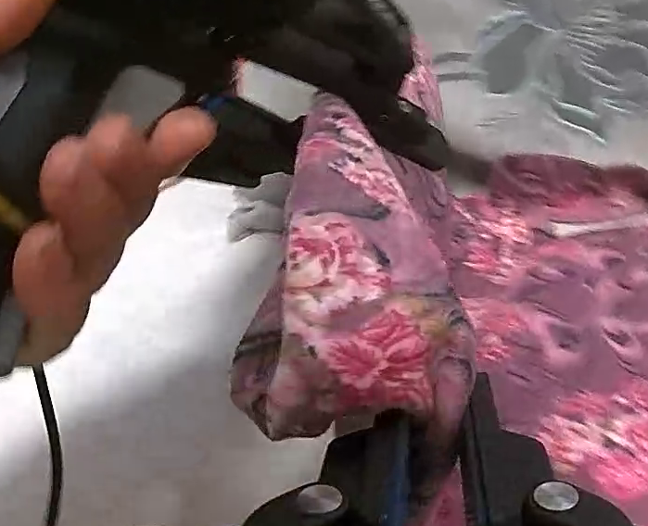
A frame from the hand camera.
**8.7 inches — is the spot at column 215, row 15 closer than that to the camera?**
yes

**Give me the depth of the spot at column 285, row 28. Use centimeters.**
13.8

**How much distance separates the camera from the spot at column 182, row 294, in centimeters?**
39.9

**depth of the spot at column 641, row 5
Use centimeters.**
27.5

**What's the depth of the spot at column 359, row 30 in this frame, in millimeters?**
140

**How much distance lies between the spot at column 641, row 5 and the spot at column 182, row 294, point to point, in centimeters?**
35.9

